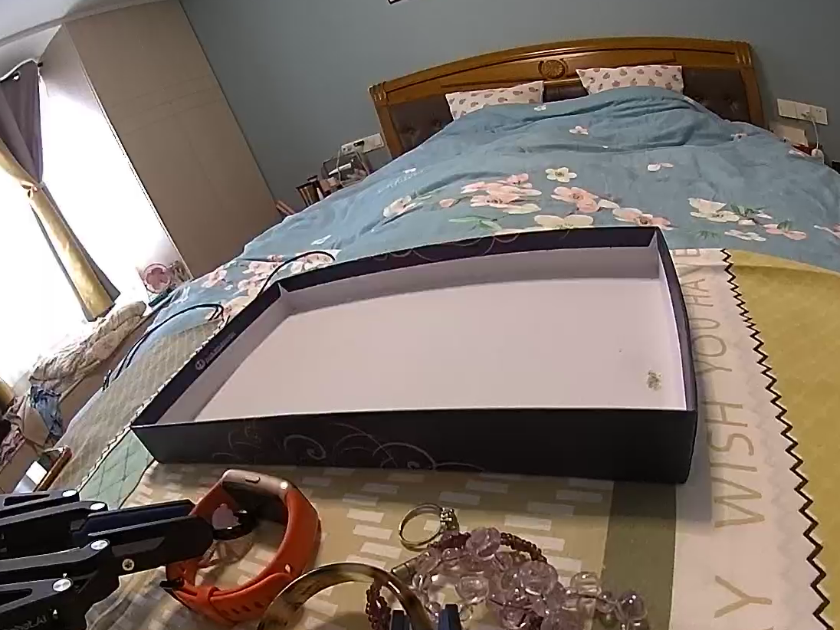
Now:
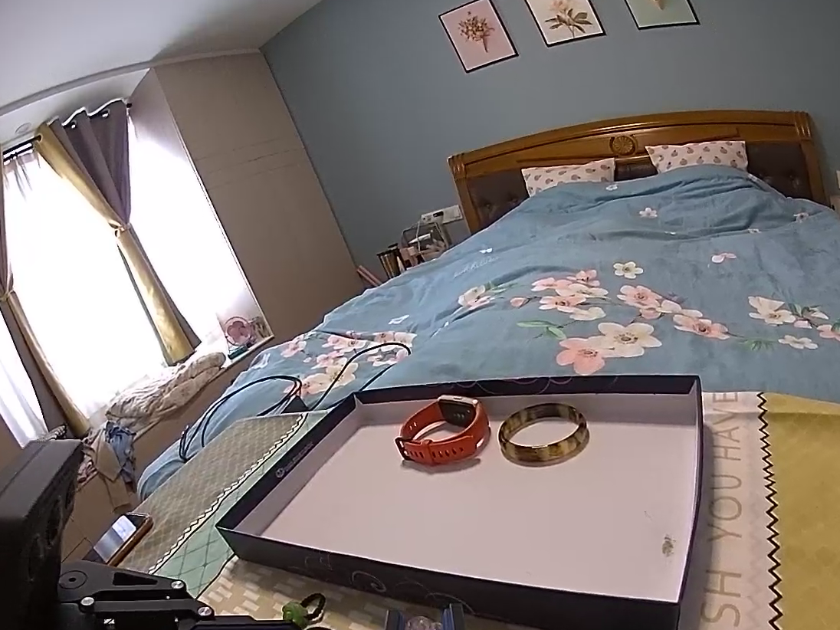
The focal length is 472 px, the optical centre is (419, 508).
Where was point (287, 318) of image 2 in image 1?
[207, 259]
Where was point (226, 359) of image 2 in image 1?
[147, 307]
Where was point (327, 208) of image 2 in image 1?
[244, 146]
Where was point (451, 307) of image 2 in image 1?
[375, 220]
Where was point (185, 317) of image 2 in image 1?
[103, 270]
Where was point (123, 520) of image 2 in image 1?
[37, 463]
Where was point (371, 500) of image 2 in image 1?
[302, 376]
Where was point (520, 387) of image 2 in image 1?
[461, 250]
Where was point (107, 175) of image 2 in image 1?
[19, 136]
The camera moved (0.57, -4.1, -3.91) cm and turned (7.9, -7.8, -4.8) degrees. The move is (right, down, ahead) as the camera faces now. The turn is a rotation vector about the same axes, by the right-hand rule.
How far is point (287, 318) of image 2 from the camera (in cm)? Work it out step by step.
In image 1: (207, 259)
Lens distortion: too large to triangulate
Depth ≈ 248.6 cm
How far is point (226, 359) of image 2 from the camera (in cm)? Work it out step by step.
In image 1: (147, 307)
Lens distortion: too large to triangulate
Depth ≈ 231.3 cm
